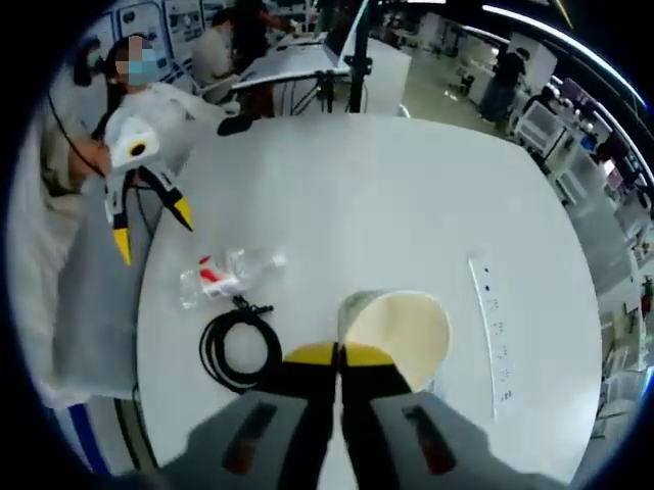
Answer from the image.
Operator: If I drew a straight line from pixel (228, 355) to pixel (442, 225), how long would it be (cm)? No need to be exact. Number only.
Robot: 39
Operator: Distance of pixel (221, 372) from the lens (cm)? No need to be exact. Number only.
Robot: 21
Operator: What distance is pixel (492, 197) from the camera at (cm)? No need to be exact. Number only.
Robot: 39
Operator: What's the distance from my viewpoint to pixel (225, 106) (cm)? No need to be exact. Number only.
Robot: 79
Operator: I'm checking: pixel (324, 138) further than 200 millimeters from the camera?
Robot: Yes
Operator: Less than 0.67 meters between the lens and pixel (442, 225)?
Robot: Yes
